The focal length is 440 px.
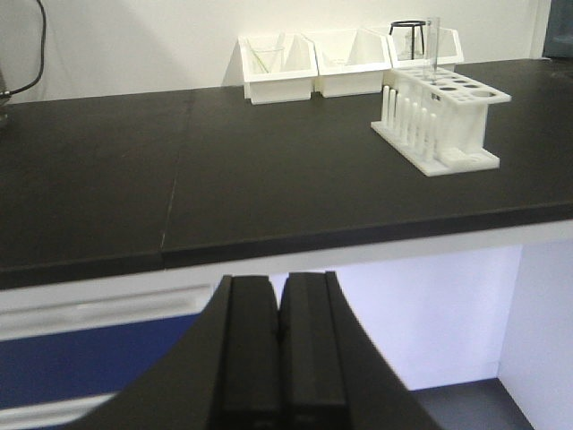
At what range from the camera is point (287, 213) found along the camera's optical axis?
1.689ft

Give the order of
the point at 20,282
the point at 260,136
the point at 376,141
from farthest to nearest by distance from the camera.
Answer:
the point at 260,136, the point at 376,141, the point at 20,282

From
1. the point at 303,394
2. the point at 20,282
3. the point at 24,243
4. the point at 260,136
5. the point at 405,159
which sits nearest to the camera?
the point at 303,394

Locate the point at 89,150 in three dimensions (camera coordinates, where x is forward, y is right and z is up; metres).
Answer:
(0.756, -0.321, 0.078)

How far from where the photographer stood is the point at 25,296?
0.47m

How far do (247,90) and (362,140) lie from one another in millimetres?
364

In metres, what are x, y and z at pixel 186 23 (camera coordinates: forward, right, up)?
(1.062, -0.217, 0.413)

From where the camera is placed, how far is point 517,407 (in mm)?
1116

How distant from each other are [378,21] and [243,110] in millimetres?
464

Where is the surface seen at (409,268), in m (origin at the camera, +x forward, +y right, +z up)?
(0.993, 0.298, -0.163)

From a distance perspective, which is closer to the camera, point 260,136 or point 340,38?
point 260,136

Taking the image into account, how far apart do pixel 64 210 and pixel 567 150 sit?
2.254 feet

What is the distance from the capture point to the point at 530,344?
3.343 feet

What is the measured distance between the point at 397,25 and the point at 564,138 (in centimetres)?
46.6

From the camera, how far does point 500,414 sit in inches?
43.42

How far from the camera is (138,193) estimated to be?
1.930 ft

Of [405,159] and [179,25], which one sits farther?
[179,25]

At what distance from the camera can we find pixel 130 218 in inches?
20.90

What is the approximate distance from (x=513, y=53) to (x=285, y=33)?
0.62 metres

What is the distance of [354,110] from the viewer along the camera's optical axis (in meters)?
0.86

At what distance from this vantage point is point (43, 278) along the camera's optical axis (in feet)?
1.51

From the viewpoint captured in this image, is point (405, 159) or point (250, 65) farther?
point (250, 65)

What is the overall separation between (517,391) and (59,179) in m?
1.14
